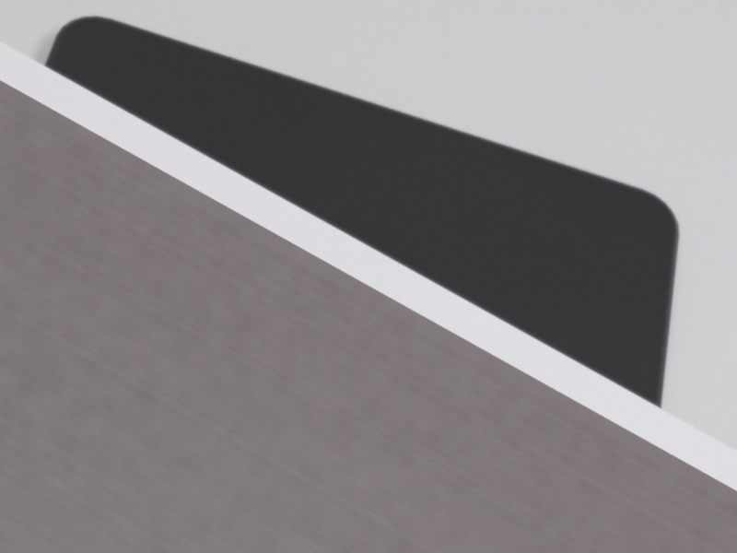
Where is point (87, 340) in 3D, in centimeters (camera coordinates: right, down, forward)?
(-4.0, 0.9, 28.8)

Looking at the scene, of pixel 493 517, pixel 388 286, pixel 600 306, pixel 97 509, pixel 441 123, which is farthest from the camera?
pixel 441 123

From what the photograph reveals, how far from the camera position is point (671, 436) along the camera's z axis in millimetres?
251

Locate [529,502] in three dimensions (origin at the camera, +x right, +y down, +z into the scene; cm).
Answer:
(2.1, 3.0, 26.9)

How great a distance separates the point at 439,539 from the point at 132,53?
227 millimetres

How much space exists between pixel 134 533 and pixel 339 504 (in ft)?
0.149

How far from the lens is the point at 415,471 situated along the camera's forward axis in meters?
0.275

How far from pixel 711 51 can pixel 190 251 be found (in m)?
0.312

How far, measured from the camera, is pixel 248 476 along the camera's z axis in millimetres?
294

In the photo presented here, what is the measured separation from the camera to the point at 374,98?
0.505 metres

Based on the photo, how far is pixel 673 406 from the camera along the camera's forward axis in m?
0.473

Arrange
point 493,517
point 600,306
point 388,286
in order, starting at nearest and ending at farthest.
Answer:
1. point 388,286
2. point 493,517
3. point 600,306

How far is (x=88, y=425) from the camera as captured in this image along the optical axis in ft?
0.995

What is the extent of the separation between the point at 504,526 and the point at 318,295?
4.4 centimetres

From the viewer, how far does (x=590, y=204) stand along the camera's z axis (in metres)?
0.492

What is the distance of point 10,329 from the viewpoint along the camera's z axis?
295 millimetres

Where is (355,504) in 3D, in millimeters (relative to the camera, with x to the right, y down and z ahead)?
(-2, 32, 287)

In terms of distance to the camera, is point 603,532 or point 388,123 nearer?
point 603,532

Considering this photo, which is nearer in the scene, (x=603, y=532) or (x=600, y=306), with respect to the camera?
(x=603, y=532)

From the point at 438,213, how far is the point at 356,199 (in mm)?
20

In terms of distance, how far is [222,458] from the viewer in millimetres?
294

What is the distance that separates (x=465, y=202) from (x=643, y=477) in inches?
9.09
